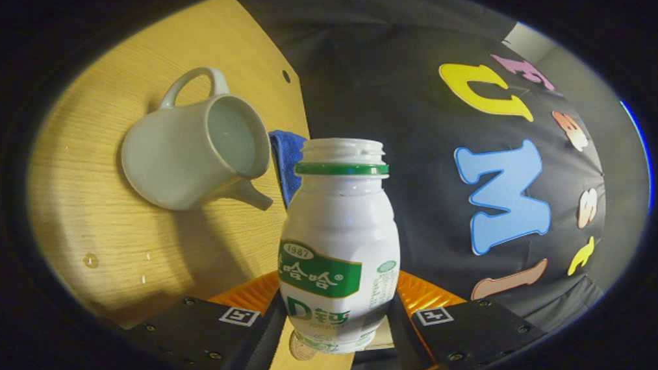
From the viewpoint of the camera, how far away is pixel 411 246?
1.518ft

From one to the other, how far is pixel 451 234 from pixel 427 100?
0.446 meters

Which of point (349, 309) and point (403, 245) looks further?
point (403, 245)

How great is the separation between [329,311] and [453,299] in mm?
72

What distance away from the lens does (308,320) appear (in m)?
0.082

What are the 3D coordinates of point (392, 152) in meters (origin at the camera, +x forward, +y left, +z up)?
(0.491, -0.164, 0.098)

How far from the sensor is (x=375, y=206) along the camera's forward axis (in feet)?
0.272

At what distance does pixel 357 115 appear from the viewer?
52.0 centimetres

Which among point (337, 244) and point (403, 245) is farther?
point (403, 245)

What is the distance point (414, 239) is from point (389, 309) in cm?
42.0

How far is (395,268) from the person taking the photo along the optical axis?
0.088 metres

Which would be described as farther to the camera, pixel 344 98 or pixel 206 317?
pixel 344 98

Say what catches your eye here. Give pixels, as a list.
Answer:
- water bottle (338,241)
- desk (96,215)
- teapot (195,151)
- blue cloth (287,158)

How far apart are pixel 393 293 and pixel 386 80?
0.632 m

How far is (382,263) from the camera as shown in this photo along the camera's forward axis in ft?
0.260

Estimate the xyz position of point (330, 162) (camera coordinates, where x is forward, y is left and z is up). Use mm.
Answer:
(81, -1, 11)

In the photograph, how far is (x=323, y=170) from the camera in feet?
0.259

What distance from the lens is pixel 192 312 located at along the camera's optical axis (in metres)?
0.051
